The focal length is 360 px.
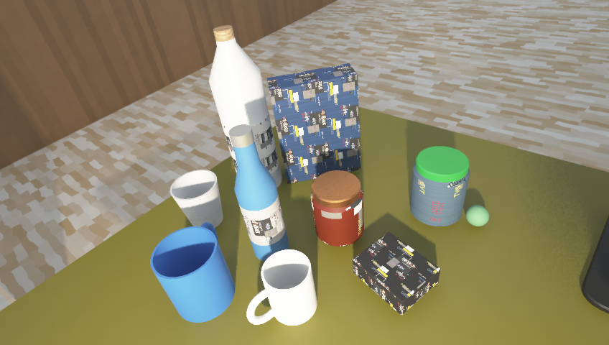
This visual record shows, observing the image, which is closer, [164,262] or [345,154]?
[164,262]

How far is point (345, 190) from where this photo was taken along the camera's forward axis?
54.3 cm

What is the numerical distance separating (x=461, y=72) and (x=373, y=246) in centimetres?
229.4

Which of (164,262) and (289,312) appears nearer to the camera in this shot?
(289,312)

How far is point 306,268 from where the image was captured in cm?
49.7

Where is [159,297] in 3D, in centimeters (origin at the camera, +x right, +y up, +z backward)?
(-22.3, -19.2, -55.5)

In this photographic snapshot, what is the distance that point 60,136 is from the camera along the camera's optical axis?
239.5 centimetres

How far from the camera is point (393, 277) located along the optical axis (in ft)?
1.625

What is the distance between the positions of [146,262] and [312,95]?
1.327 feet

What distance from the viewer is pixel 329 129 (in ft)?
2.201

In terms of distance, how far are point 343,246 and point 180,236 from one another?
25.5cm

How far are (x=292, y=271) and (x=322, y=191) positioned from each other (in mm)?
126

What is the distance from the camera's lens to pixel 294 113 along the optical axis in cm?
64.0

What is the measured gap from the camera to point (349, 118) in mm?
665

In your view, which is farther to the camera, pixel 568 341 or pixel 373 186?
pixel 373 186

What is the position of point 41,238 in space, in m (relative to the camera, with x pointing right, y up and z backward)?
(-1.203, -0.304, -1.644)

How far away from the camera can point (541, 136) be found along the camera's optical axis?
1793mm
